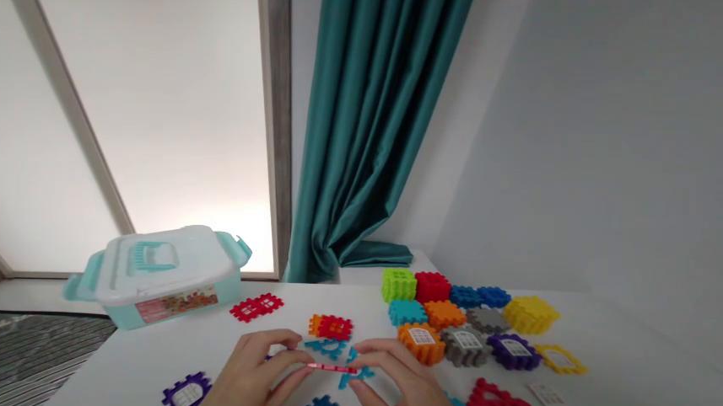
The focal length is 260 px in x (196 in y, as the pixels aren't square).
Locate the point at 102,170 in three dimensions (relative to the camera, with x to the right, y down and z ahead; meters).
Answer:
(-1.097, -0.192, 0.958)

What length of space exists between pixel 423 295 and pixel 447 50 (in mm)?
790

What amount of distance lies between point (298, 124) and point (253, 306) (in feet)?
2.62

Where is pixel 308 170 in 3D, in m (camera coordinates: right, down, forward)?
(-0.176, -0.143, 0.864)

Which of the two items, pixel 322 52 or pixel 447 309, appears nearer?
pixel 447 309

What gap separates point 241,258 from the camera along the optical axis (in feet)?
1.38

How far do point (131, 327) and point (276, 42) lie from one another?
1.02 meters

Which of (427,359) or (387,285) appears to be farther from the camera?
(387,285)

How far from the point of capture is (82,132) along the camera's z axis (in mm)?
867

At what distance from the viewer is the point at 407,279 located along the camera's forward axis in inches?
19.32

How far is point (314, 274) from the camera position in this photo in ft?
4.01

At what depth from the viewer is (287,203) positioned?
1084 millimetres

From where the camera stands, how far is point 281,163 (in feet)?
3.25

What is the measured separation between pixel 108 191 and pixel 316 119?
1.05 metres

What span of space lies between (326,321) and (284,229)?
76.6cm

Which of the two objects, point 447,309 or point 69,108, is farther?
point 69,108

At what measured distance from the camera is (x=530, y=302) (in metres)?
0.49

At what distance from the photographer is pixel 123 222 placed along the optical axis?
109.7 cm

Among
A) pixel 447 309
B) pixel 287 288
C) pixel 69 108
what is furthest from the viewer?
pixel 69 108

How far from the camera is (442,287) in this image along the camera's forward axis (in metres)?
0.50

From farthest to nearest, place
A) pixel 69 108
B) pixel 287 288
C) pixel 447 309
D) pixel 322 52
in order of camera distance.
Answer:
pixel 69 108 > pixel 322 52 > pixel 287 288 > pixel 447 309

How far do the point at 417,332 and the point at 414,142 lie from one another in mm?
711

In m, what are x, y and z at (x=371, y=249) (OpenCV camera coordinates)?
(0.039, 0.262, 1.114)
